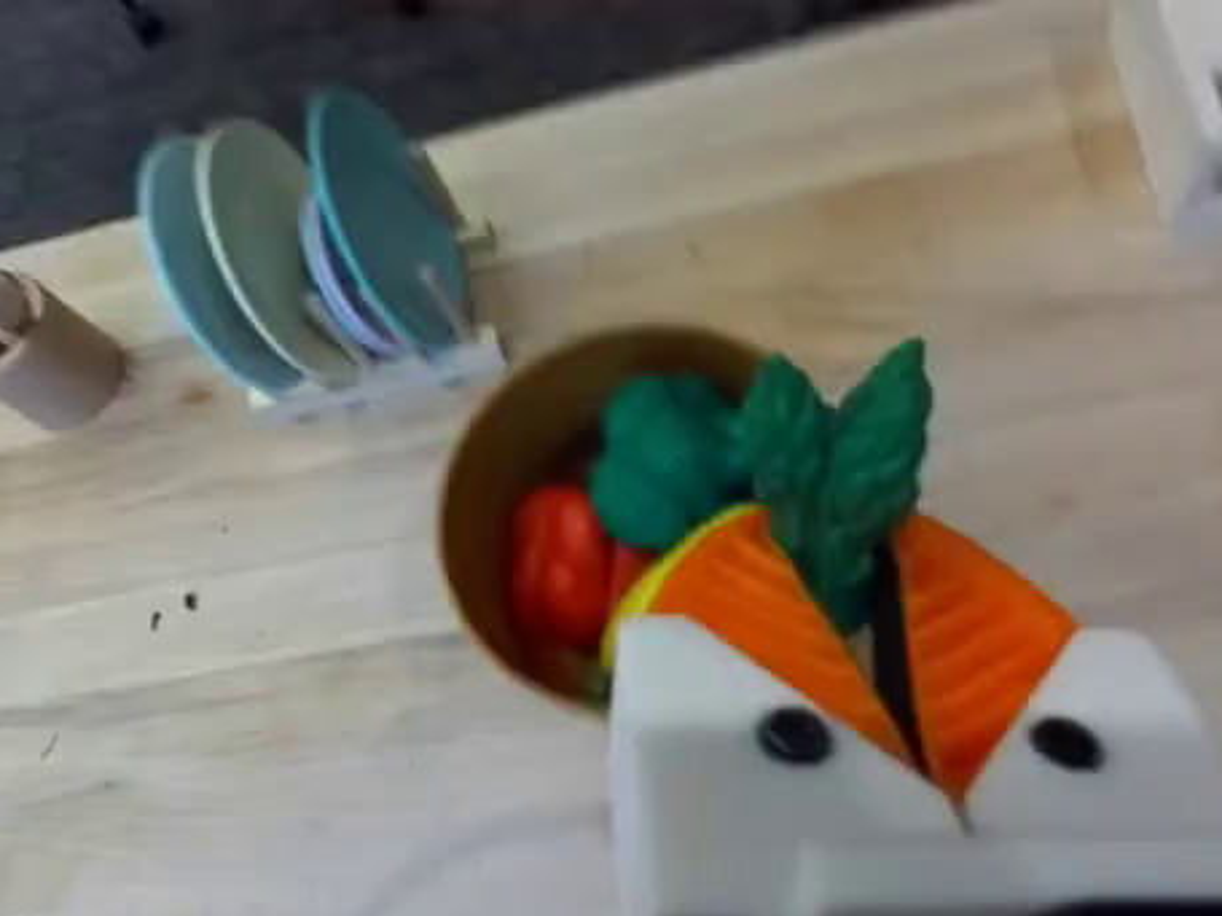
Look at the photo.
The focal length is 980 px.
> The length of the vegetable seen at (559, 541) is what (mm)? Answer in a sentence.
The estimated length of the vegetable seen at (559, 541) is 59 mm.
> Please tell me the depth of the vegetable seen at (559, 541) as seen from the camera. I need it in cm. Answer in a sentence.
Looking through the camera, the vegetable seen at (559, 541) is about 35.8 cm away.
